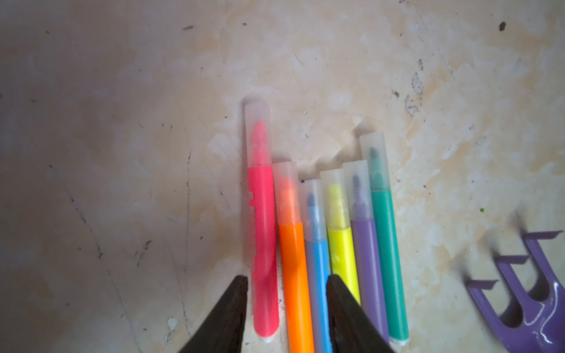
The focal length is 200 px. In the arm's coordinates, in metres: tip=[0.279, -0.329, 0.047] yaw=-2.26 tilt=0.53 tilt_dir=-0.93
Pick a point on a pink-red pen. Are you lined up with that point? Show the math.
Pink-red pen: pixel (262, 244)
Where the gripper would land: (279, 265)
Error right in the image ≈ -0.010 m
Error up in the image ≈ 0.014 m
Image right, in the arm's axes = (cos(yaw), sin(yaw)) = (cos(-2.26), sin(-2.26)) = (-0.636, -0.772)
Image up, in the arm's axes = (-sin(yaw), cos(yaw)) = (0.772, -0.636)
Move = error right * image right + error up * image up = -0.010 * (-0.636, -0.772) + 0.014 * (0.772, -0.636) = (0.017, -0.001) m
Goal = tip + move = (0.279, -0.329) + (0.017, -0.001) = (0.296, -0.330) m
Length of the move = sqrt(0.017^2 + (-0.001)^2) = 0.017 m
Lined up (within 0.02 m)? 0.017 < 0.02, so yes
